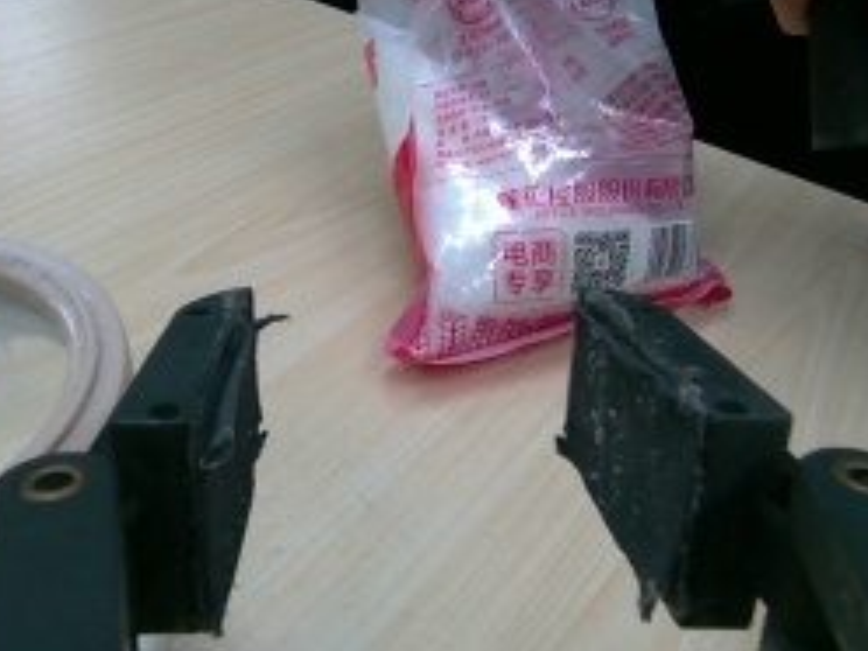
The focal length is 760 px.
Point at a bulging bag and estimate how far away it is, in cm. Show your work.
Position in the image: (533, 117)
Edge pixels: (382, 129), (668, 63)
Size in the image = sqrt((668 - 382)**2 + (129 - 63)**2) = 294 px
True size ~ 11.0 cm
Depth = focal length * true size / size in the image = 760 * 11.0 / 294 = 28.4 cm
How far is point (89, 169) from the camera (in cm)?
34.3
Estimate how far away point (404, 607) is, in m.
0.189
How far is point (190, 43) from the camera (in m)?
0.469
